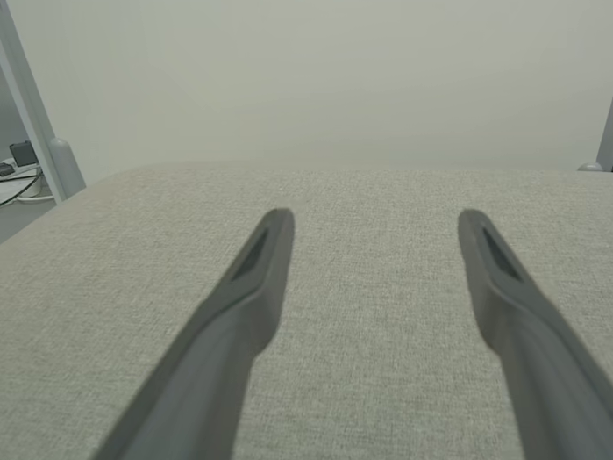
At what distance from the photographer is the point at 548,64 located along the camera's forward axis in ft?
1.857

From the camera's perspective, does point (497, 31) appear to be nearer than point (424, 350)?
No

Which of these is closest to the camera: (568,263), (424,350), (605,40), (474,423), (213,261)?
(474,423)

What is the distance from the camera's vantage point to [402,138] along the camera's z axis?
2.305ft

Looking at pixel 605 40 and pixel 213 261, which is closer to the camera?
pixel 213 261

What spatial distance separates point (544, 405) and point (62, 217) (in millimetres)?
434

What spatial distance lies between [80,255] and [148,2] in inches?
20.68

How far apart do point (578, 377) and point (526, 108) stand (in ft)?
2.180

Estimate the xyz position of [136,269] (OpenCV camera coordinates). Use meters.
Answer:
(-0.114, 0.025, 0.320)

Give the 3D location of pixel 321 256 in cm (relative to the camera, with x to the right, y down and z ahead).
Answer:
(1.1, 1.7, 29.7)

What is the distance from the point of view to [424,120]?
67.3 centimetres

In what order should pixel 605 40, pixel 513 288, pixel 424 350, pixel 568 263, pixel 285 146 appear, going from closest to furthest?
1. pixel 513 288
2. pixel 424 350
3. pixel 568 263
4. pixel 605 40
5. pixel 285 146

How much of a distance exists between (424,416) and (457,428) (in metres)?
0.015

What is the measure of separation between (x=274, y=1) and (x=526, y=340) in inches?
27.01

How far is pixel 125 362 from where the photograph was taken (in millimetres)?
250

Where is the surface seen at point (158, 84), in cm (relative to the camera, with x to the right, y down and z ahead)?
(-25.6, -25.6, 78.5)

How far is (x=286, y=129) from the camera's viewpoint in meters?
0.759

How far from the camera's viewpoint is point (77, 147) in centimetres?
93.0

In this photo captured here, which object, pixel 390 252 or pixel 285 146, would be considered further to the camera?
pixel 285 146

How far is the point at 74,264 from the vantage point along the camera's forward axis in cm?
34.0

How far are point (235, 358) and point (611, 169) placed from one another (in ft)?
2.550

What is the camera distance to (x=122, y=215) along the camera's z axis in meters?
0.398

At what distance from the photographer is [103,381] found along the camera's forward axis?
0.242 meters
